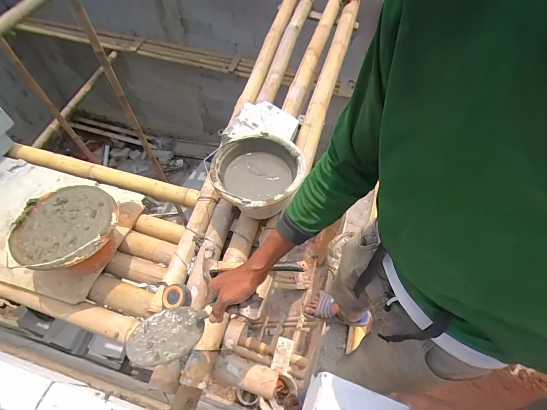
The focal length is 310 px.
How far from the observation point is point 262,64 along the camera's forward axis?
132.1cm

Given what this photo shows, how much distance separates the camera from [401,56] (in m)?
0.26

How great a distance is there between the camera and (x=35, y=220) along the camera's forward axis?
824mm

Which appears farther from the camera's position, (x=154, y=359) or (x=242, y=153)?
(x=242, y=153)

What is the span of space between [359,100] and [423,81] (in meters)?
0.14

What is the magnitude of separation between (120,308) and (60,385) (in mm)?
227

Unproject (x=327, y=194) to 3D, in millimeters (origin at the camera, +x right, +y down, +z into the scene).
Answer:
(88, -16, 509)

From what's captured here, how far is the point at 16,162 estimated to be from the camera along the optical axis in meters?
1.12

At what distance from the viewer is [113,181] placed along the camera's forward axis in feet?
3.82

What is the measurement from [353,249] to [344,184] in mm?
245

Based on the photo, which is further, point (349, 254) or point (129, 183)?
point (129, 183)

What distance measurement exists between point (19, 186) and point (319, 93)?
1.12 metres

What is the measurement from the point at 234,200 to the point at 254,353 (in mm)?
1801

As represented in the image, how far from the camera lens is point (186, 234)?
0.93m

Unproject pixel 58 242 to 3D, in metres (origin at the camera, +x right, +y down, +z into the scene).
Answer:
(-0.538, 0.093, 0.789)

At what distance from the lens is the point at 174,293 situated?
0.79 meters

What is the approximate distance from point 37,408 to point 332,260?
41.36 inches

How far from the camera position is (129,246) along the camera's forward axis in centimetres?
99.8

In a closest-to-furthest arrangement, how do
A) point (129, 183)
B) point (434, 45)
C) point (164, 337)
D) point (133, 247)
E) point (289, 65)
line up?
point (434, 45)
point (164, 337)
point (133, 247)
point (129, 183)
point (289, 65)

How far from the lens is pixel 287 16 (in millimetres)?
1498

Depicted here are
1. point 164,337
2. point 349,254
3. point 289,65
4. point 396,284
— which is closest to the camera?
point 396,284

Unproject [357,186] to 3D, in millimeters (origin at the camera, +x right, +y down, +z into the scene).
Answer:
(134, -30, 505)

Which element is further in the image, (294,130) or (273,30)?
(273,30)
